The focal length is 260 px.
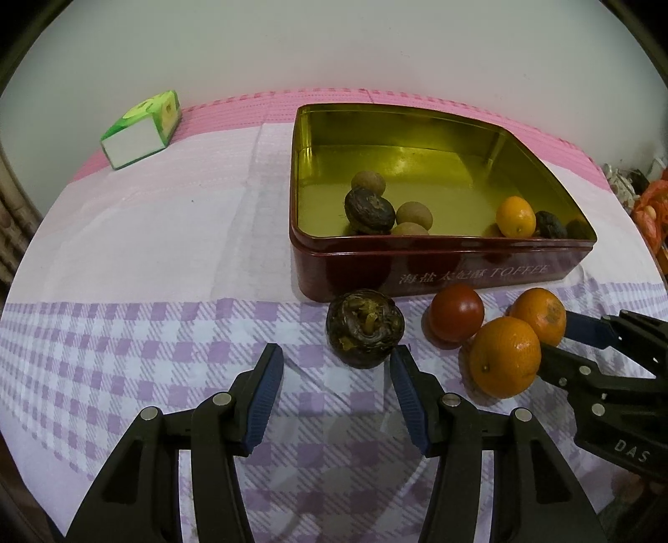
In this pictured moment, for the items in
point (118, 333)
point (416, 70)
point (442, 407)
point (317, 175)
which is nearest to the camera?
point (442, 407)

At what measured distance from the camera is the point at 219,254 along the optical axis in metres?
0.16

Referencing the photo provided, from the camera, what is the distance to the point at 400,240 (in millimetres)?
109

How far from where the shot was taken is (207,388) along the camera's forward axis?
117mm

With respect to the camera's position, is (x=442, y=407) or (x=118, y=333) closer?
(x=442, y=407)

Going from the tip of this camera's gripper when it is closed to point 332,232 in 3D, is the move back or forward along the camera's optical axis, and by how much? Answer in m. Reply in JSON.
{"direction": "forward", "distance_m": 0.044}

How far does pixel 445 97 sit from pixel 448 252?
1.469 ft

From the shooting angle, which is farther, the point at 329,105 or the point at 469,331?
the point at 329,105

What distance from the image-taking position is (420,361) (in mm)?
129

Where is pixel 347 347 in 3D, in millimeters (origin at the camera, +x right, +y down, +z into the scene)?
(6, 30, 117)

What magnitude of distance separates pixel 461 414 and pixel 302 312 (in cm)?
9.9

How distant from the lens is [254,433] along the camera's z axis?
7.0 cm

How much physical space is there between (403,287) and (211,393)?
11.9 cm

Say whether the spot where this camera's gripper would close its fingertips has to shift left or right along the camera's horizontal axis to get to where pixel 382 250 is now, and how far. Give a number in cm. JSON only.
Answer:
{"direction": "right", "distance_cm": 2.2}

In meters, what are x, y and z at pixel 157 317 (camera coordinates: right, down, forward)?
(-0.115, 0.022, 0.137)

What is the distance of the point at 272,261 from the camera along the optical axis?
161 millimetres

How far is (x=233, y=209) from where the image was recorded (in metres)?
0.19

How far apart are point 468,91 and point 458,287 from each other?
47.0cm

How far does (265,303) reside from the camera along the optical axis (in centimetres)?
14.5

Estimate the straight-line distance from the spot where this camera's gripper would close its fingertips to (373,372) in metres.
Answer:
0.02

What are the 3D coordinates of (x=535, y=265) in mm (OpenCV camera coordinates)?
(135, -12, 134)

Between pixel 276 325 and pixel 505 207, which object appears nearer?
pixel 276 325

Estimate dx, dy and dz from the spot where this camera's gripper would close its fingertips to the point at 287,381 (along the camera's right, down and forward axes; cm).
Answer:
(-2.3, 1.5, -0.9)

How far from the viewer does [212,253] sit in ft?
0.54

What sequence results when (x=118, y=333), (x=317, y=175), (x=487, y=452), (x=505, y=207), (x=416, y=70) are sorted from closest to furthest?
(x=487, y=452)
(x=118, y=333)
(x=505, y=207)
(x=317, y=175)
(x=416, y=70)

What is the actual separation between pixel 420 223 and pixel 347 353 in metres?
0.10

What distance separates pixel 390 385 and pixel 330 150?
21.9 cm
